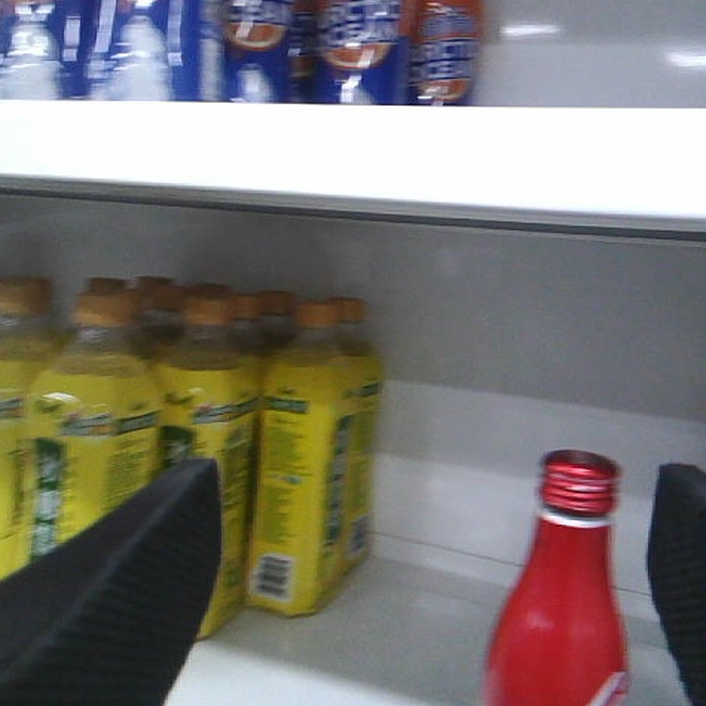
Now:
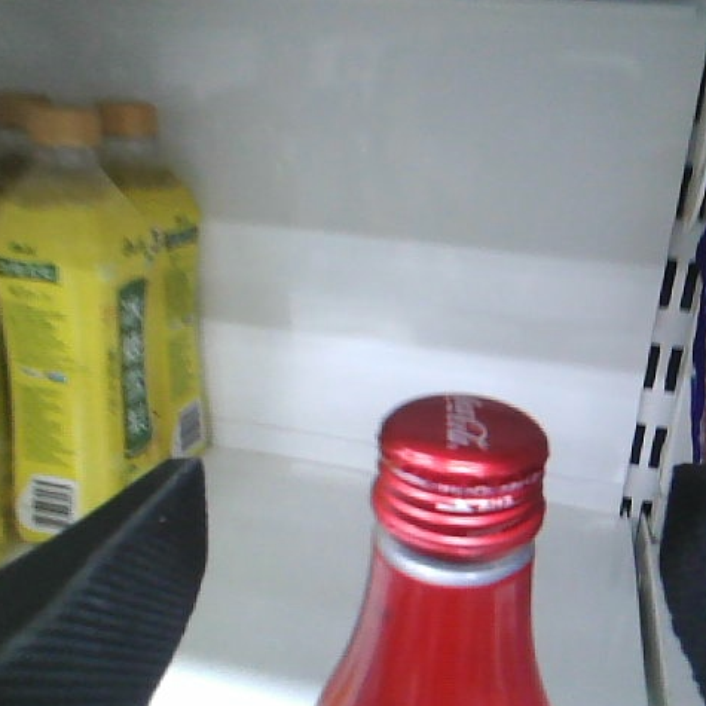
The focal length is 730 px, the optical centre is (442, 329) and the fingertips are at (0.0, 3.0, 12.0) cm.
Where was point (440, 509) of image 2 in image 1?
[570, 489]
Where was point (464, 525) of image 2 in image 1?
[579, 497]
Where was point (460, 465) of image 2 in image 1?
[579, 470]
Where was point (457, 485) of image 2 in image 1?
[577, 478]
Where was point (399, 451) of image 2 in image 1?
[552, 464]
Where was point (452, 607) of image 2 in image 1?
[573, 537]
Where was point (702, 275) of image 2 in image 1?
out of view
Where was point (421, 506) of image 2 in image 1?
[562, 488]
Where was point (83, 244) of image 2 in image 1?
[324, 389]
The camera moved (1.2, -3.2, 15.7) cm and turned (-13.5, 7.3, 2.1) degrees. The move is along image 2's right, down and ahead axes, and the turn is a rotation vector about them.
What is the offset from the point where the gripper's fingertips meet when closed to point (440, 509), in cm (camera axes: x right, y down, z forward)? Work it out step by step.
Same point in image 1: (570, 489)
Lens distortion: small
Without the rotation = (570, 489) rotated by (13.5, -7.3, -2.1) degrees = (476, 310)
Shift in y = 310 - 509 = -199 px
Pixels from centre = 310 - 329 = -19 px
Depth = (focal length * move down - pixels from centre * move ahead) / shift = (730 * (-3.2) - (-19) * 15.7) / (-199) = (-2336 - (-298.3)) / (-199) = -2037.7 / (-199) = 10.2 cm
Right of the camera = (x - centre x) * depth / focal length = (440 - 442) * 10.2 / 730 = 0.0 cm
Down from the camera = (y - centre y) * depth / focal length = (509 - 329) * 10.2 / 730 = 2.5 cm
From the fingertips = (right, down, depth) - fingertips = (0.0, 2.5, 10.2) - (0.0, 3.0, 12.0) = (0.0, -0.5, -1.8) cm
Between the fingers? maybe
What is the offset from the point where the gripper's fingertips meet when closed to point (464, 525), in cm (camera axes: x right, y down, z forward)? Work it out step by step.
Same point in image 1: (579, 497)
Lens distortion: small
Without the rotation = (579, 497) rotated by (13.5, -7.3, -2.1) degrees = (485, 318)
Shift in y = 318 - 525 = -207 px
Pixels from centre = 318 - 329 = -11 px
Depth = (focal length * move down - pixels from centre * move ahead) / shift = (730 * (-3.2) - (-11) * 15.7) / (-207) = (-2336 - (-172.7)) / (-207) = -2163.3 / (-207) = 10.5 cm
Right of the camera = (x - centre x) * depth / focal length = (464 - 442) * 10.5 / 730 = 0.3 cm
Down from the camera = (y - centre y) * depth / focal length = (525 - 329) * 10.5 / 730 = 2.8 cm
From the fingertips = (right, down, depth) - fingertips = (0.3, 2.8, 10.5) - (0.0, 3.0, 12.0) = (0.3, -0.2, -1.5) cm
Between the fingers? yes
